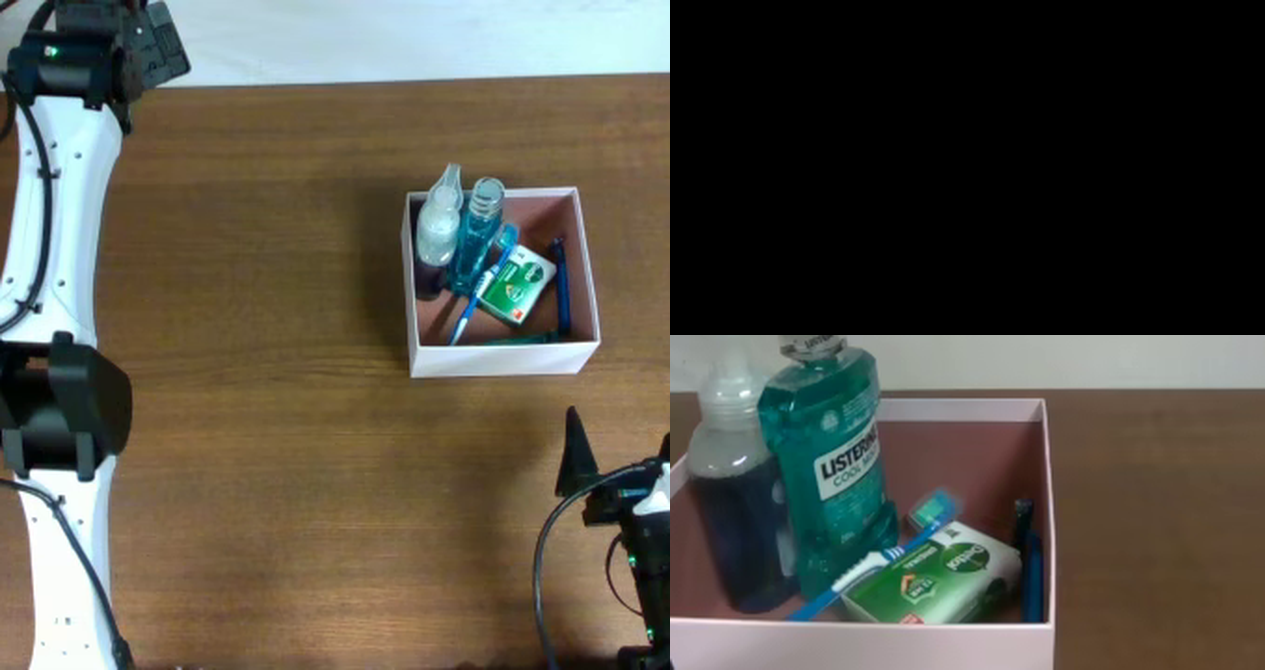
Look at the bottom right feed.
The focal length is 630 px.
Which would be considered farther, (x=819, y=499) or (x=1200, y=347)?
(x=1200, y=347)

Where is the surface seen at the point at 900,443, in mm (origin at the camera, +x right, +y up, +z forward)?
(-42, 38, 395)

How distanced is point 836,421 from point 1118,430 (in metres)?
0.300

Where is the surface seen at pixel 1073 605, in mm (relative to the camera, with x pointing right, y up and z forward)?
(60, -58, 359)

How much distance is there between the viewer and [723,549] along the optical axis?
0.342m

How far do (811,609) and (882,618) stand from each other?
0.121ft

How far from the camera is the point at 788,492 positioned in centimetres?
32.2

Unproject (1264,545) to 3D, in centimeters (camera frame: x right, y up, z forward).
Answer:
(18.8, -2.7, 39.4)

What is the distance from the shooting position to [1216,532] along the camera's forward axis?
40.8 cm

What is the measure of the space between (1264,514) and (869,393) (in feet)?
0.915

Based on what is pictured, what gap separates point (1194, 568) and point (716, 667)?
27.2 centimetres

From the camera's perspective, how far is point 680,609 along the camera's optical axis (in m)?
0.330

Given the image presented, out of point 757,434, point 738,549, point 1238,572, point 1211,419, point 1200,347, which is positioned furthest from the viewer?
point 1200,347

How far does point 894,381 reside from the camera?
0.628 meters

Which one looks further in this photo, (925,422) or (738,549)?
(925,422)

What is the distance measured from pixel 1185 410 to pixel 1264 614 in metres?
0.266

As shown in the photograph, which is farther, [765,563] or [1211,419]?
[1211,419]

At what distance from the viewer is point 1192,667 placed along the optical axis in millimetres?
318

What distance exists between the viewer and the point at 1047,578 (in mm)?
255

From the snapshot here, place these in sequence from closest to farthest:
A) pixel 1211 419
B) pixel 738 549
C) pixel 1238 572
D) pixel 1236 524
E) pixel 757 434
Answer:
pixel 757 434 → pixel 738 549 → pixel 1238 572 → pixel 1236 524 → pixel 1211 419

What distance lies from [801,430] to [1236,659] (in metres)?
0.246

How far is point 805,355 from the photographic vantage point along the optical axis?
0.971 feet

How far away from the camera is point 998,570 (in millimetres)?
346
